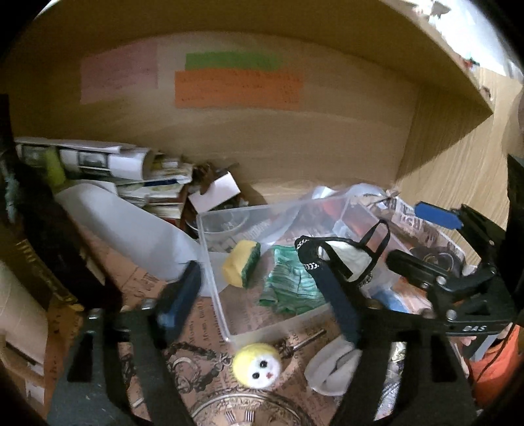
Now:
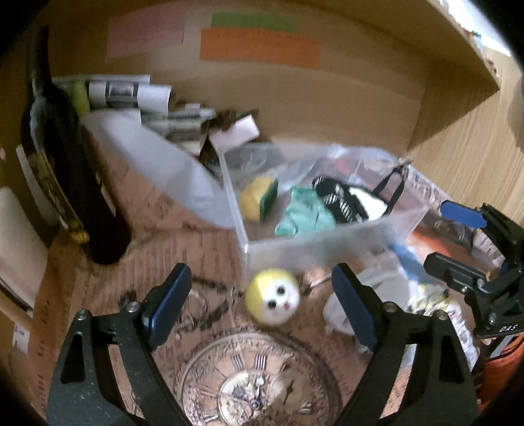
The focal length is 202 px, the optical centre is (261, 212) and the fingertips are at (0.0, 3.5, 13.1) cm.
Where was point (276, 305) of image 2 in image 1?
[259, 376]
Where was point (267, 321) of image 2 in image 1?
[252, 386]
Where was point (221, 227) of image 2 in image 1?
[206, 296]
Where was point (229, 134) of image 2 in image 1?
[209, 195]
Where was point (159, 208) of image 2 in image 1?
[145, 283]
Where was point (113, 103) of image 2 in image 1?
[87, 170]
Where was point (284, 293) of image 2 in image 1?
[266, 366]
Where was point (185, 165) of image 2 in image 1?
[166, 234]
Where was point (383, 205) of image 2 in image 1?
[368, 258]
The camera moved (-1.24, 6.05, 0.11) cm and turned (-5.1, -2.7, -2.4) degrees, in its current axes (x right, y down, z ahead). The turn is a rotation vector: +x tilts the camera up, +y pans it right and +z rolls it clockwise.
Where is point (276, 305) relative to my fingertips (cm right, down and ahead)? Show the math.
Same point in image 1: (259, 376)
Lens distortion: too large to triangulate
Depth: about 14.8 cm
Right of the camera: about 1.2 cm
Down from the camera: about 7.4 cm
Offset = (right, down, depth) - fingertips = (1.2, 7.4, 14.8) - (0.0, 3.5, 13.1) = (1.2, 3.9, 1.7) cm
Is that point where the fingertips would close? no
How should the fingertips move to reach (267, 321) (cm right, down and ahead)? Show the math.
Same point in image 1: (252, 386)
Lens distortion: too large to triangulate
Depth: about 14.8 cm
Right of the camera: about 0.4 cm
Down from the camera: about 8.9 cm
Offset = (right, down, depth) - fingertips = (0.4, 8.9, 14.8) - (0.0, 3.5, 13.1) = (0.4, 5.4, 1.7) cm
Is that point where the fingertips would close? no
